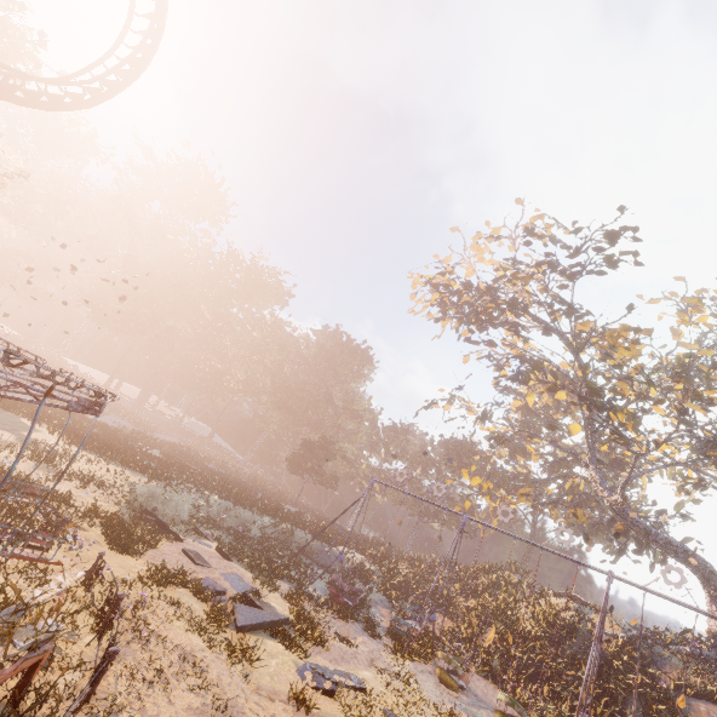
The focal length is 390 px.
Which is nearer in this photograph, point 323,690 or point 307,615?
point 323,690

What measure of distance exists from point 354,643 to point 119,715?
10.2 m

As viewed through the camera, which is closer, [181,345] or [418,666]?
[418,666]

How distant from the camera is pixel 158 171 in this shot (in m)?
61.2

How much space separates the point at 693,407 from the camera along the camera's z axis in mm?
21688

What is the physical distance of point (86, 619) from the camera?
7.84m

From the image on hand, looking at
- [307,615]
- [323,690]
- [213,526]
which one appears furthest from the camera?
[213,526]

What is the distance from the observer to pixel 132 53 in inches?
687

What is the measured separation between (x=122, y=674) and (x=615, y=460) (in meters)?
47.2

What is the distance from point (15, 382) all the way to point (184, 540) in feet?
45.1

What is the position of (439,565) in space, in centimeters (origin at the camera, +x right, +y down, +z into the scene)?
(732, 1867, 3491)

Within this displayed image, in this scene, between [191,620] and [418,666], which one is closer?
[191,620]

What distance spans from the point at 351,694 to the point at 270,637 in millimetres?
2823

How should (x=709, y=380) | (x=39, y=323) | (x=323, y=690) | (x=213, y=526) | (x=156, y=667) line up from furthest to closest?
1. (x=39, y=323)
2. (x=709, y=380)
3. (x=213, y=526)
4. (x=323, y=690)
5. (x=156, y=667)

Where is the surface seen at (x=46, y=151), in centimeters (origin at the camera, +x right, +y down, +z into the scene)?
(-3757, -2490, 4749)

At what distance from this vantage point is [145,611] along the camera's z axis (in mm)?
9108

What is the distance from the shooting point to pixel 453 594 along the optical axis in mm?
28688

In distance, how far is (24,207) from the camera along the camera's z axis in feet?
148

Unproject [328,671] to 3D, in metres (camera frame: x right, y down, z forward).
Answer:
(-0.84, 9.04, 11.22)

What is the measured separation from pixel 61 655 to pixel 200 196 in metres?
69.8

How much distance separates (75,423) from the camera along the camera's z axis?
90.4ft

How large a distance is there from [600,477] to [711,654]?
10110 mm

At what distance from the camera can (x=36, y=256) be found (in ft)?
182
